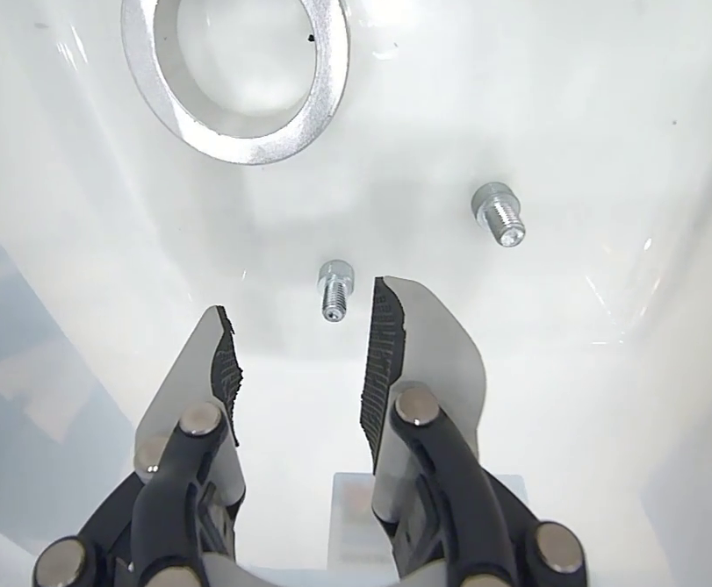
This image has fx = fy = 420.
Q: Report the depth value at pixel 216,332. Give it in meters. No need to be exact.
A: 0.11
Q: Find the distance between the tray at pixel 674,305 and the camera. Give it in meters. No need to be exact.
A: 0.15
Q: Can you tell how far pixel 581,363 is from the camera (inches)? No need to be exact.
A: 7
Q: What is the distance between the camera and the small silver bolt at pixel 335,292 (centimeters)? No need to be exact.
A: 14
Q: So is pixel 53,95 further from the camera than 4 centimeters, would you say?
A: yes
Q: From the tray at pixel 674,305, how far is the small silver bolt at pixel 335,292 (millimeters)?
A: 122
